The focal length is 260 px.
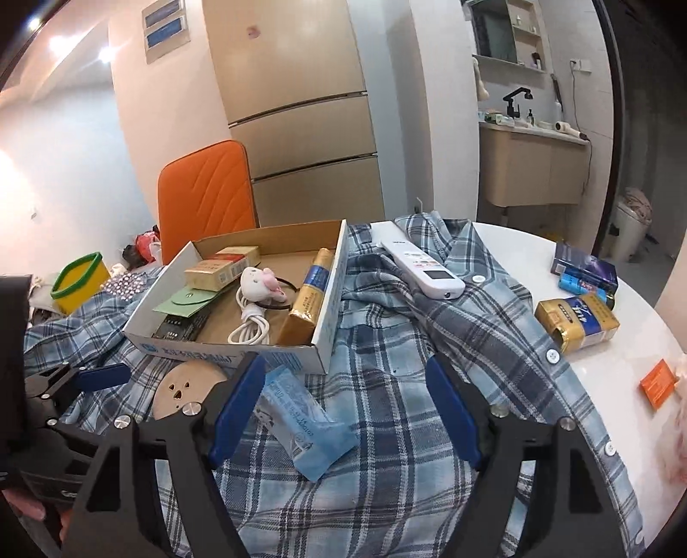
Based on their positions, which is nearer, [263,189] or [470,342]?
[470,342]

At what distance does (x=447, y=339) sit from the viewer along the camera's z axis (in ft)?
0.60

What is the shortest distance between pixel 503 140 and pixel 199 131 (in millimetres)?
1611

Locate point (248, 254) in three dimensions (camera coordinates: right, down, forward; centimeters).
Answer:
(-11.8, -4.1, 31.5)

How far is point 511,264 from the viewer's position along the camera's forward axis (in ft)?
0.89

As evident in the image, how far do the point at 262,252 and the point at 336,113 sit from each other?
2.413 feet

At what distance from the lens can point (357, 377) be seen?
0.19 meters

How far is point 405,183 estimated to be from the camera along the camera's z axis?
1.50m

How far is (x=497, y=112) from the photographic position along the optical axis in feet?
2.86

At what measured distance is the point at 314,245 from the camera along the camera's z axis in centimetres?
33.3

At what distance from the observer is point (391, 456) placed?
5.42 inches

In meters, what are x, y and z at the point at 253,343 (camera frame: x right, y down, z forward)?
(-0.072, 0.046, 0.201)

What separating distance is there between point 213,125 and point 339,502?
5.457ft

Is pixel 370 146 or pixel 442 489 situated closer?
pixel 442 489

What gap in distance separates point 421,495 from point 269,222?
1.07 meters

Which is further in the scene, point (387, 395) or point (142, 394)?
point (142, 394)

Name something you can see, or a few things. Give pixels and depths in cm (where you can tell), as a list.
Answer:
- pale blue tissue pack [300,422]: 13.6 cm
- white table [601,378]
- white remote [423,268]: 23.8 cm

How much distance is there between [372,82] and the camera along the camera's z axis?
1.12 metres
